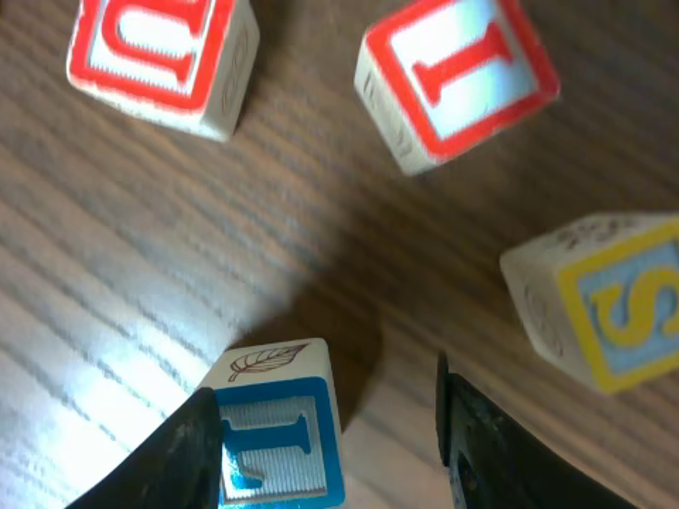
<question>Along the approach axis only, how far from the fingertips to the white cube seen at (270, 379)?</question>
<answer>0.6 centimeters</answer>
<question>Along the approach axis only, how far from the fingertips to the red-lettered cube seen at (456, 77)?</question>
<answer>2.6 centimeters</answer>
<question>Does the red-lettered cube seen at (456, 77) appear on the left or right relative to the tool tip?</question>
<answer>right</answer>
